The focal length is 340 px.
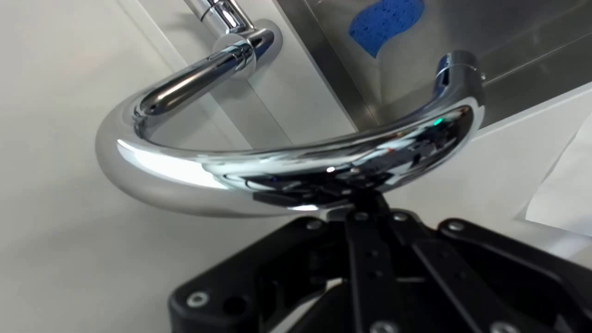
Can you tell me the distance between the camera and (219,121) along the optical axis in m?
0.441

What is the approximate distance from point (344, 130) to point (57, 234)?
38.1 centimetres

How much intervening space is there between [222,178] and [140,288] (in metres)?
0.222

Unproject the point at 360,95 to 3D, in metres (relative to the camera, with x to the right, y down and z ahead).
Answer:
(0.121, -0.141, 0.657)

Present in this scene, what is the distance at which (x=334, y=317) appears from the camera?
0.269 ft

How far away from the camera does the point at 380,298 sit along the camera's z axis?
0.253 ft

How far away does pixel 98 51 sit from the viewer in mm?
337

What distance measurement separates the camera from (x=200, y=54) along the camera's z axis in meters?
0.438

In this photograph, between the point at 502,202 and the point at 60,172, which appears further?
the point at 502,202

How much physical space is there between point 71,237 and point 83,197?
3.2 centimetres

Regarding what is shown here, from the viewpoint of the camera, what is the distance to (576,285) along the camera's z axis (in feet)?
0.303

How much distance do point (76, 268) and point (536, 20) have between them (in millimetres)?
684

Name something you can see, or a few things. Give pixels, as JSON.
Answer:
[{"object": "spout", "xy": [278, 173]}]

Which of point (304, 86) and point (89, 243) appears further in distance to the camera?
point (304, 86)

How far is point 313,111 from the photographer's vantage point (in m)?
0.514

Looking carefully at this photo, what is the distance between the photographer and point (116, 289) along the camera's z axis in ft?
0.933

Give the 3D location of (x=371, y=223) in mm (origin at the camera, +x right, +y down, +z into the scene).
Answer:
(27, 20, 124)

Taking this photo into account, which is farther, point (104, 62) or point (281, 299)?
point (104, 62)
